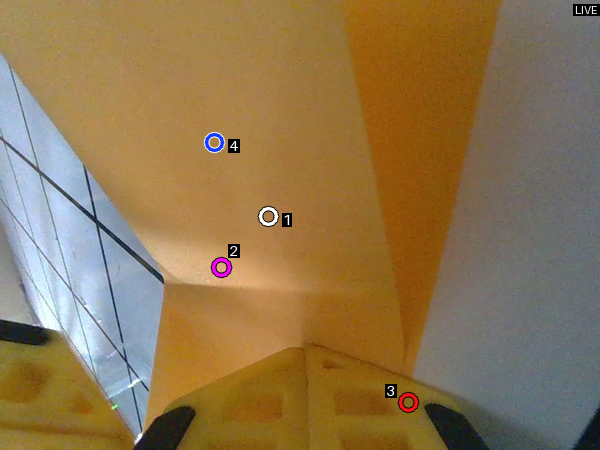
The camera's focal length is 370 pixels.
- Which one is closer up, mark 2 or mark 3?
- mark 3
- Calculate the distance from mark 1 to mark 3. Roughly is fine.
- about 47 millimetres
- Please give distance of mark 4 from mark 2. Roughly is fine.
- about 37 millimetres
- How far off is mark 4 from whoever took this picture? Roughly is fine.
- about 87 millimetres
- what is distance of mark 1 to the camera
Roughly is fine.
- about 84 millimetres
